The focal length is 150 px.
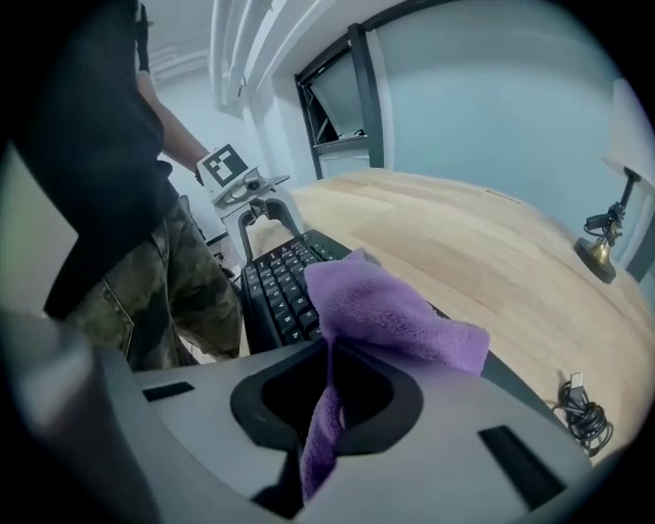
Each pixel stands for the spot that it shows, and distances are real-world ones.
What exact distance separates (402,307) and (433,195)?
1.308 feet

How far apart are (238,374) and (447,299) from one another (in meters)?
0.184

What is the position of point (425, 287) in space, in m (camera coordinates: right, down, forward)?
(0.105, 0.026, 0.156)

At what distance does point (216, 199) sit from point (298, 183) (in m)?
1.684

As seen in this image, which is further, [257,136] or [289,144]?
[257,136]

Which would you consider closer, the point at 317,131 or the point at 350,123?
the point at 350,123

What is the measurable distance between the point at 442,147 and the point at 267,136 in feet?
6.470

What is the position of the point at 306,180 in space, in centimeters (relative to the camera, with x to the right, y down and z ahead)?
(-29.1, -97.3, 167.3)

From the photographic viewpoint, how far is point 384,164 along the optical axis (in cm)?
101.3

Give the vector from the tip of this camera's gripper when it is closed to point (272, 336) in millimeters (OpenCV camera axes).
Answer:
(-46, 13, 22)

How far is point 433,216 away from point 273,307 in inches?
12.55

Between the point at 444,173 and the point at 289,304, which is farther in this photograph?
the point at 444,173

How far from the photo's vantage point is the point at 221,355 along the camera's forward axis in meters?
0.265

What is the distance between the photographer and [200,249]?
22.0 centimetres

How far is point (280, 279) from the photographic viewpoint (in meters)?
0.180

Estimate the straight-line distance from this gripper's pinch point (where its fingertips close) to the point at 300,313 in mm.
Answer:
41

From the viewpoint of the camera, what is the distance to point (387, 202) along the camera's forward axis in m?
0.349

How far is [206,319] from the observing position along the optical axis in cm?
23.3

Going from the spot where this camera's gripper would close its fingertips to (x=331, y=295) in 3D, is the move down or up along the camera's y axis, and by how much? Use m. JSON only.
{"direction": "up", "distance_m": 0.030}

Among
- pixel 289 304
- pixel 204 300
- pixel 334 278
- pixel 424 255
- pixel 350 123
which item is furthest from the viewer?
pixel 350 123

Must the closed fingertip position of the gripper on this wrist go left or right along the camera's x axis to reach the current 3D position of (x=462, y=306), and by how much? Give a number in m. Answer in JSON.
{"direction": "right", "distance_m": 0.141}

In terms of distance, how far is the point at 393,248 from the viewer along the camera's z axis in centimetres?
21.6

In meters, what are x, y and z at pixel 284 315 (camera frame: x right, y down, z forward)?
(-0.046, 0.051, 0.142)

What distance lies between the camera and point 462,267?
0.163m

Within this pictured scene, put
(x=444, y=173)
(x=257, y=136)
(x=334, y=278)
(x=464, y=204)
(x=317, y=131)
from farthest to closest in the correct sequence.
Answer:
(x=257, y=136)
(x=317, y=131)
(x=444, y=173)
(x=464, y=204)
(x=334, y=278)

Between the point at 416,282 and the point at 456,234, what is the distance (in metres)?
0.140

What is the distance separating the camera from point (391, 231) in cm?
24.9
